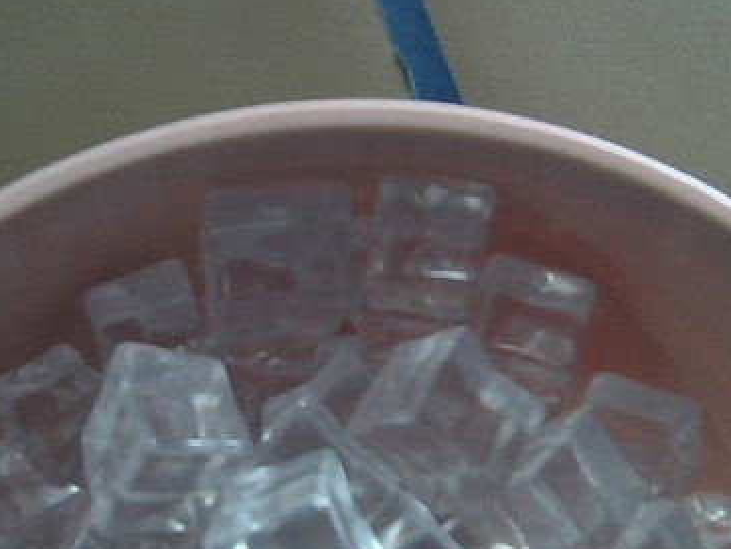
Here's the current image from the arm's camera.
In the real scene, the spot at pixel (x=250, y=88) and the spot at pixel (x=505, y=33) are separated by 6.0 centimeters, point to point.
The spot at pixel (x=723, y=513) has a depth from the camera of 18.0 centimeters.
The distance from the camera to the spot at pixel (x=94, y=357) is 17.7 centimeters.
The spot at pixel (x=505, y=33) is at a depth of 22.4 centimeters.
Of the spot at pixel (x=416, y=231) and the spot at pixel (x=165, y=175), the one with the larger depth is the spot at pixel (x=416, y=231).
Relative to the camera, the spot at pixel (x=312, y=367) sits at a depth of 16.7 centimeters.
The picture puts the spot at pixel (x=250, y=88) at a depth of 21.9 centimeters.
